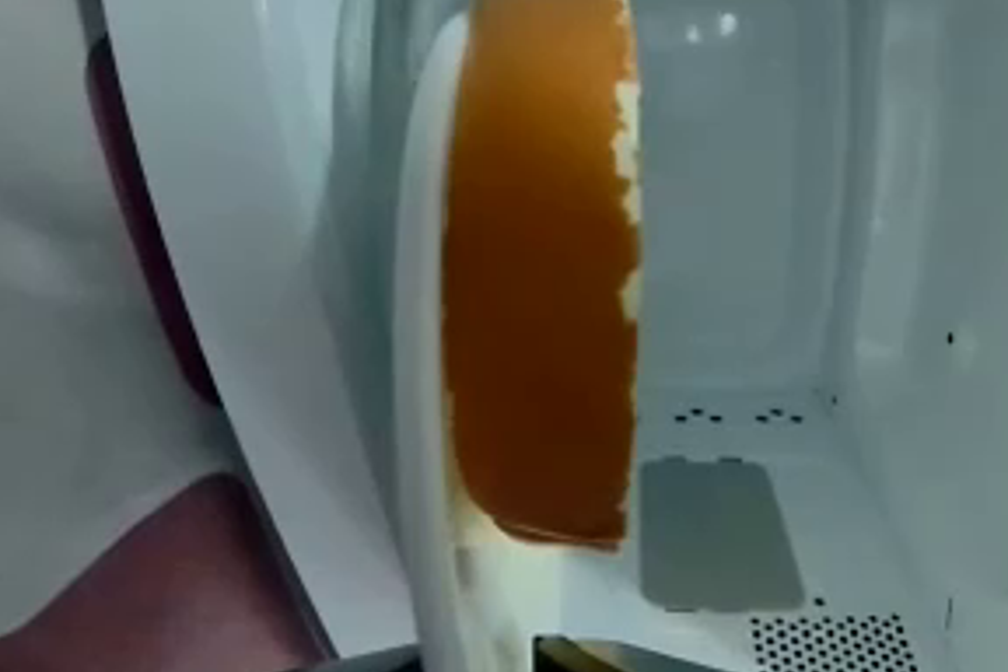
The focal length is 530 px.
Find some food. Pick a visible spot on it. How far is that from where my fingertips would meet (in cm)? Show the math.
Where the fingertips would meet: at (532, 619), depth ≈ 11.0 cm
Food: at (540, 208), depth ≈ 6.2 cm
Ahead = object depth - fingertip depth = 6.2 - 11.0 = -4.8 cm
Right of the fingertips ≈ -0.3 cm
Down from the fingertips ≈ -7.4 cm
Total distance = sqrt(ahead^2 + right^2 + down^2) = sqrt((-4.8)^2 + (-0.3)^2 + (-7.4)^2) = 8.8 cm
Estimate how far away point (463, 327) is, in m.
0.066
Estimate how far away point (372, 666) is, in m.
0.083
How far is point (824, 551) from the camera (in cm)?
22.1
